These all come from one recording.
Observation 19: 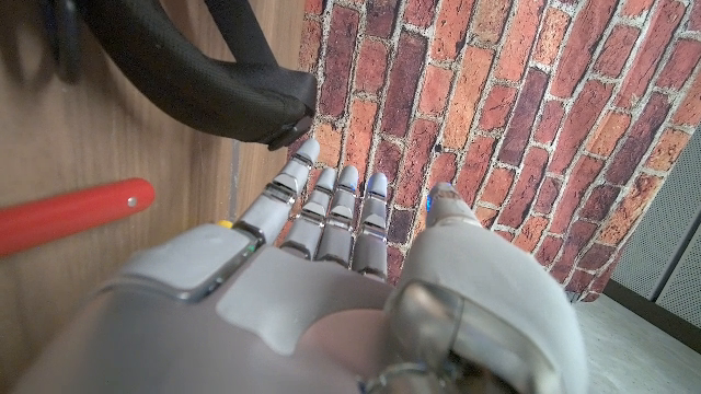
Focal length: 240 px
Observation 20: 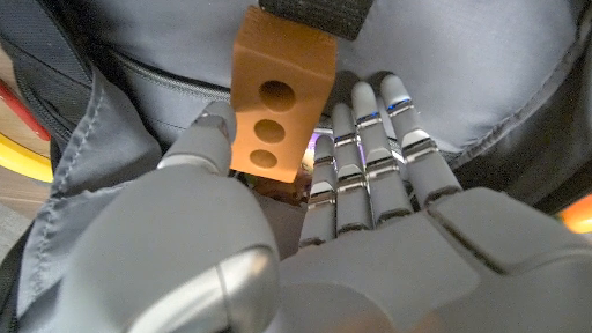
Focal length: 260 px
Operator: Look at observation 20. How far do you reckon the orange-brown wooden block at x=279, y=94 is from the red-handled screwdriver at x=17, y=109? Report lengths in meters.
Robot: 0.398
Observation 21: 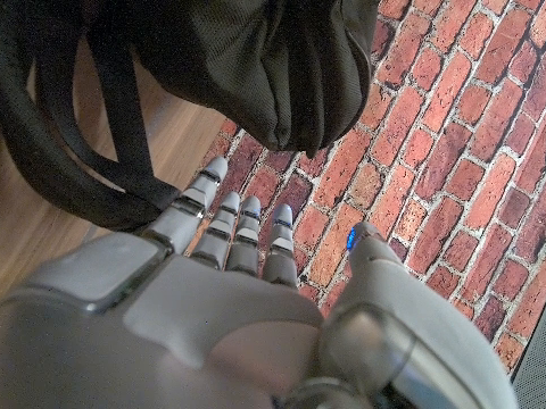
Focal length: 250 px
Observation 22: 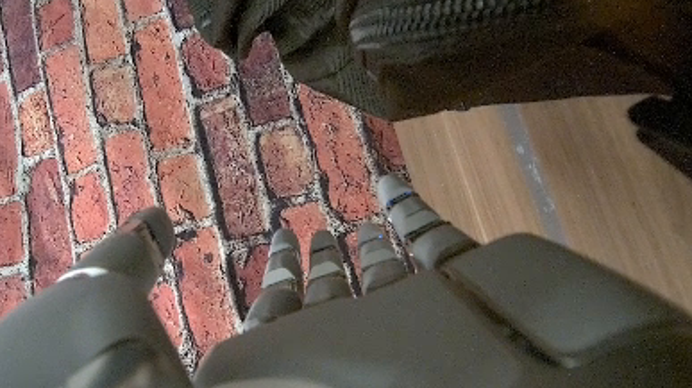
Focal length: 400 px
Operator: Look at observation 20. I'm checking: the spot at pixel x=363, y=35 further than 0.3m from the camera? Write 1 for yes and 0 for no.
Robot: 0
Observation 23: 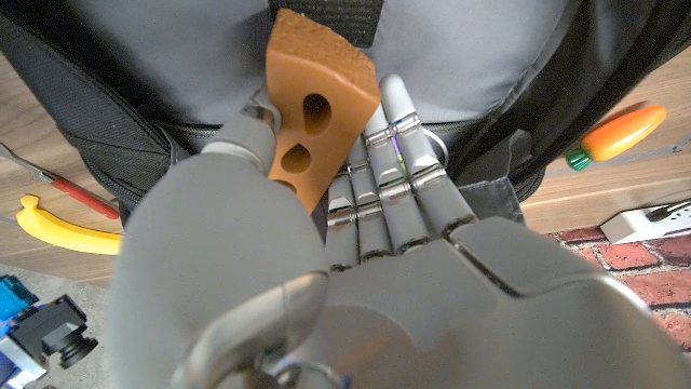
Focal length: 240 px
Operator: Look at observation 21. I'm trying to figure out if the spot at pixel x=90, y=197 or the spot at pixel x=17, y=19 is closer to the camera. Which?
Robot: spot at pixel x=17, y=19
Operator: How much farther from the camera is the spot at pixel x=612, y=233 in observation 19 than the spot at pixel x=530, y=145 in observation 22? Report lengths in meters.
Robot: 0.387
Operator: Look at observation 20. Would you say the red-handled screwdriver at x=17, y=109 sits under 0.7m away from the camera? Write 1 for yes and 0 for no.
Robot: 1
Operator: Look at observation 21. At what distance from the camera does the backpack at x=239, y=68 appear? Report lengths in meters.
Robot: 0.141
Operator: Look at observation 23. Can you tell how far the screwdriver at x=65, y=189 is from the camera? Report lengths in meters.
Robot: 0.322
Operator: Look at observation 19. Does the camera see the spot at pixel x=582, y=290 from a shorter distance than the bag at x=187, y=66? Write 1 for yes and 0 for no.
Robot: 0
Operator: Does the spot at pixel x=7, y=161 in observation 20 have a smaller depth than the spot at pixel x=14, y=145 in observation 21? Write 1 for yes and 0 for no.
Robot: 0
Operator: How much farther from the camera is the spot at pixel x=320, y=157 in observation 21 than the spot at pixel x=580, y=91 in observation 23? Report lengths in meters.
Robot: 0.452
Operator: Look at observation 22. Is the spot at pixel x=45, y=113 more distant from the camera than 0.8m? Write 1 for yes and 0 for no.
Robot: 0
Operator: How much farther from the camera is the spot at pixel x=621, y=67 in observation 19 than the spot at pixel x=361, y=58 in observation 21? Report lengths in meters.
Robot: 0.324
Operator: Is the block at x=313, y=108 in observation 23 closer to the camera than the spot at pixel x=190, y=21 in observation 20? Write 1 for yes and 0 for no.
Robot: 1
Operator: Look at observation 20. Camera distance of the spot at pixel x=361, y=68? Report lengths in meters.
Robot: 0.161
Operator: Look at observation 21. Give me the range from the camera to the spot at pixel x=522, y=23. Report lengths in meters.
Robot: 0.634
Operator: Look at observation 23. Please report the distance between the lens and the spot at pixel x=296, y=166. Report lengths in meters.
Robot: 0.127
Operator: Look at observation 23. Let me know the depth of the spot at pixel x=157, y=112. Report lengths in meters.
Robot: 0.171
